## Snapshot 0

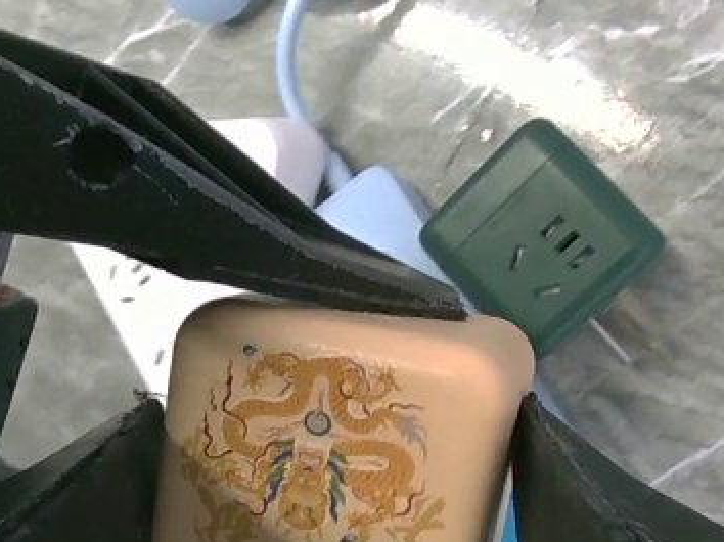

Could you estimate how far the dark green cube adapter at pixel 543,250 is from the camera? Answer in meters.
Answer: ~0.244 metres.
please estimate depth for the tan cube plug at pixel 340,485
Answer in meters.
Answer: ~0.123 metres.
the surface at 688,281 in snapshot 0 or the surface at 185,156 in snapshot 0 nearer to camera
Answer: The surface at 185,156 in snapshot 0.
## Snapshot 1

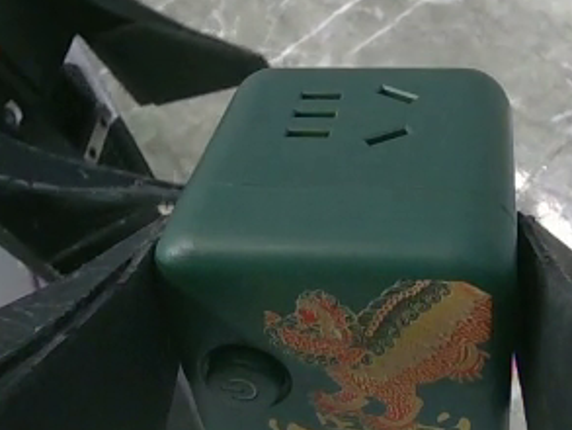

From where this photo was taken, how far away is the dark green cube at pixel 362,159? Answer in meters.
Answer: ~0.128 metres.
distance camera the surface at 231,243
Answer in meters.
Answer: ~0.118 metres.
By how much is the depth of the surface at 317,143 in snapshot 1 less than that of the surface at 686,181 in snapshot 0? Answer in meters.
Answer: 0.149 metres.
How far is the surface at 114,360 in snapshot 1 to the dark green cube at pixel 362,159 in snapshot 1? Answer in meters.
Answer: ~0.049 metres.
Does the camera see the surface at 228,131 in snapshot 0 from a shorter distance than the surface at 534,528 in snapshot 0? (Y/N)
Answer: N.
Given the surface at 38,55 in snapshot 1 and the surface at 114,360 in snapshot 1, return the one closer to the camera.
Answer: The surface at 114,360 in snapshot 1.
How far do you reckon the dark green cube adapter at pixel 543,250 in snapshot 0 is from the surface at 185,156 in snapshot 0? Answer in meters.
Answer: ~0.134 metres.
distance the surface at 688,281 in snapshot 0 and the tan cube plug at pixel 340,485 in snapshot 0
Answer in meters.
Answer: ~0.199 metres.
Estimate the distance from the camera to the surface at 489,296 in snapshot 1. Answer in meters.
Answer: ~0.112 metres.
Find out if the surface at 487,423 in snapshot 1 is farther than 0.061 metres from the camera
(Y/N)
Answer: Y.
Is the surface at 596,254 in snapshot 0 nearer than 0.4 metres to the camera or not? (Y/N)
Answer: Y.
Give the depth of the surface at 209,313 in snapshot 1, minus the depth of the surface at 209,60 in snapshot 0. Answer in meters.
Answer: -0.232 metres.
